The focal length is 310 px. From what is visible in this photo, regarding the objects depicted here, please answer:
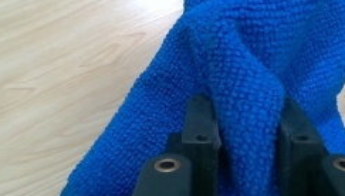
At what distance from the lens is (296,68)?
105 millimetres

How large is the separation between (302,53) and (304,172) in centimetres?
4.8

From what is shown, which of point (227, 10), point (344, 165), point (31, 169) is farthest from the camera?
point (31, 169)

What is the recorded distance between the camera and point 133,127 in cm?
11.0

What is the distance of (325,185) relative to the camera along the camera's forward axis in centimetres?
6.4

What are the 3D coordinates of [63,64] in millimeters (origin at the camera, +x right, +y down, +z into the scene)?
(-87, -27, 259)

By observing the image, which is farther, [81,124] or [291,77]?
[81,124]

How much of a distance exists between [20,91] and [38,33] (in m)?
0.063

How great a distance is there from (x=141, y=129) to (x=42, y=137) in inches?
5.38

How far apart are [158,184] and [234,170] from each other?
27mm

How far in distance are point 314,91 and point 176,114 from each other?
5.0 cm

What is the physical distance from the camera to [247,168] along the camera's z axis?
8.0cm

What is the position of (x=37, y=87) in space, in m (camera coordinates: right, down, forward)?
(-0.101, -0.008, 0.246)

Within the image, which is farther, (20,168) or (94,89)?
(94,89)

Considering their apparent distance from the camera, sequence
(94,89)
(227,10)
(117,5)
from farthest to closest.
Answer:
(117,5), (94,89), (227,10)

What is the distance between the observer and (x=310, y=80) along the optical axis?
0.106 meters

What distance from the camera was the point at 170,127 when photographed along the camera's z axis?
109mm

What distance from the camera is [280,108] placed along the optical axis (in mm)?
84

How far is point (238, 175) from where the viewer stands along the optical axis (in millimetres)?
82

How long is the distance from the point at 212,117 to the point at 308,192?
0.032 metres

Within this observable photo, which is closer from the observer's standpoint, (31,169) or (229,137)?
(229,137)

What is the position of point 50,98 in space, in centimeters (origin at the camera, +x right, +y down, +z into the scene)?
(-8.9, 0.1, 23.9)

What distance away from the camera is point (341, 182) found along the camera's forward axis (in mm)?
60
